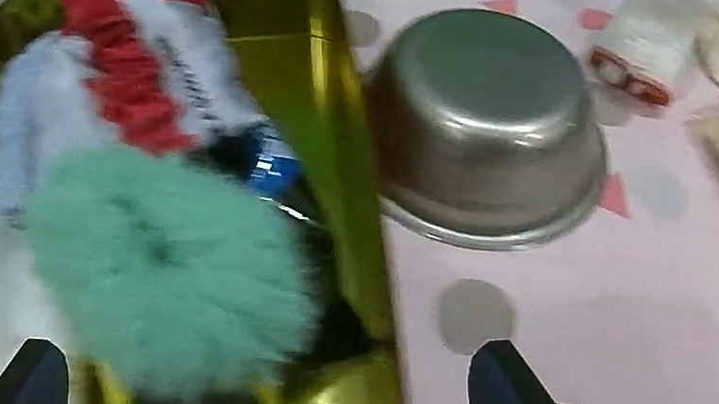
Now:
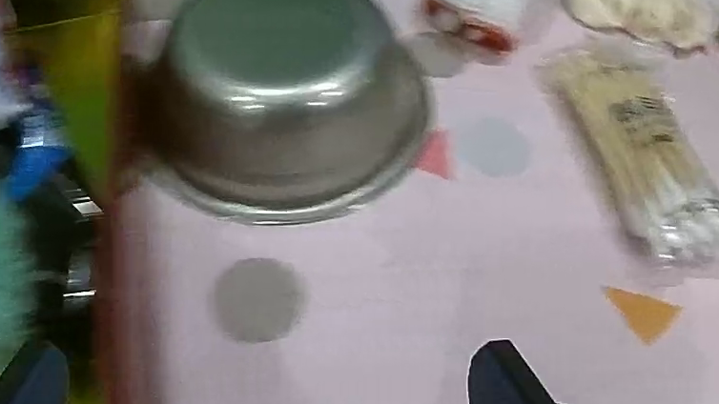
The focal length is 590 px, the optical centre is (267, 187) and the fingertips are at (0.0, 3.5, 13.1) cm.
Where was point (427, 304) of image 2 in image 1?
[614, 330]
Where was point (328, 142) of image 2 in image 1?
[535, 178]
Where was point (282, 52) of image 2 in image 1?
[500, 91]
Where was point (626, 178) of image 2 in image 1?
out of view
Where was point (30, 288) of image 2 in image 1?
[320, 293]
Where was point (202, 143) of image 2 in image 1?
[422, 169]
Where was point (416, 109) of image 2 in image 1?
[600, 153]
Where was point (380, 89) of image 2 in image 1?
[579, 133]
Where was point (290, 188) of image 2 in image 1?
[499, 217]
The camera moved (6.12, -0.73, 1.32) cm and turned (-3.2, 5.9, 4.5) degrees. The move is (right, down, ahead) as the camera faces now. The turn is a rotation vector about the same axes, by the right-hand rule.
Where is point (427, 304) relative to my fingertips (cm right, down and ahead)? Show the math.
Match in image 1: (614, 330)
Lens distortion: too large to triangulate
Estimated depth ≈ 19.4 cm
Right of the camera ≈ 5.5 cm
Down from the camera ≈ 4.0 cm
Offset = (right, down, depth) - fingertips = (5.5, 4.0, 19.4) - (0.0, 3.5, 13.1) = (5.5, 0.5, 6.3) cm
Between the fingers? no
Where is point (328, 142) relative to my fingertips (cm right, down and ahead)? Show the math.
Match in image 1: (535, 178)
Lens distortion: too large to triangulate
Estimated depth ≈ 20.9 cm
Right of the camera = (x - centre x) * depth / focal length = (328 - 267) * 20.9 / 590 = 2.2 cm
Down from the camera = (y - centre y) * depth / focal length = (142 - 187) * 20.9 / 590 = -1.6 cm
Offset = (right, down, depth) - fingertips = (2.2, -1.6, 20.9) - (0.0, 3.5, 13.1) = (2.2, -5.1, 7.8) cm
Between the fingers? no
